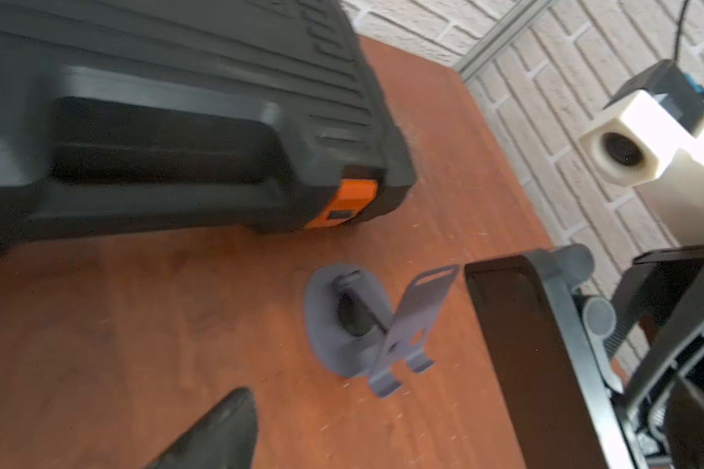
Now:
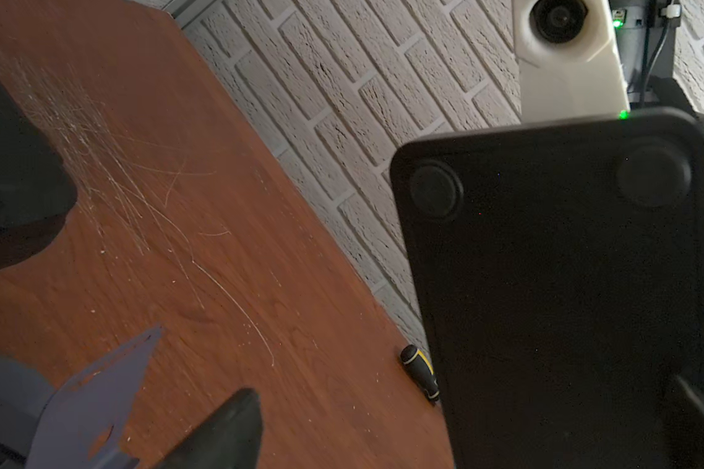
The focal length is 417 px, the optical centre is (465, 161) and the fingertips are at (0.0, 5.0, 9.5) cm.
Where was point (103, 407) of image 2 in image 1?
[426, 308]
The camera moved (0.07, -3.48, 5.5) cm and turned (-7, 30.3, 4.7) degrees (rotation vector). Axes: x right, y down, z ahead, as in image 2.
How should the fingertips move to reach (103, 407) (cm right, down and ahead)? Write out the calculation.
In image 1: (426, 308)
Lens distortion: small
Without the rotation = (426, 308) rotated by (7, -30.3, -4.7) degrees = (187, 289)
Shift in y = 289 - 407 = -118 px
Pixels from centre = 289 - 161 = 128 px
Depth = (focal length * move down - pixels from centre * move ahead) / shift = (417 * (-3.48) - 128 * 5.5) / (-118) = (-1451.16 - 704) / (-118) = -2155.16 / (-118) = 18.3 cm
Right of the camera ≈ -15.9 cm
Down from the camera ≈ 10.2 cm
From the fingertips = (right, down, depth) - fingertips = (-15.9, 10.2, 18.3) - (0.0, 5.0, 9.5) = (-15.9, 5.2, 8.8) cm
If I closed now, would that point be between the fingertips? no
